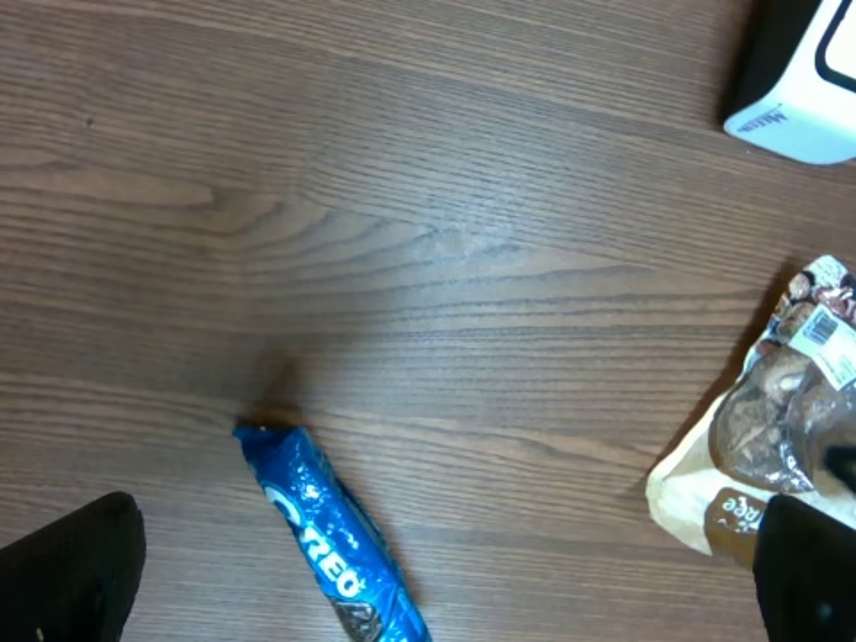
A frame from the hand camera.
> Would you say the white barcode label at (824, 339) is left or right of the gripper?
Right
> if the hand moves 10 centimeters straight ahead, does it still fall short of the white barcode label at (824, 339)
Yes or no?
Yes
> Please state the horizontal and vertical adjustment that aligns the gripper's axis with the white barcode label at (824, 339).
Right by 26.0 centimeters, down by 11.0 centimeters
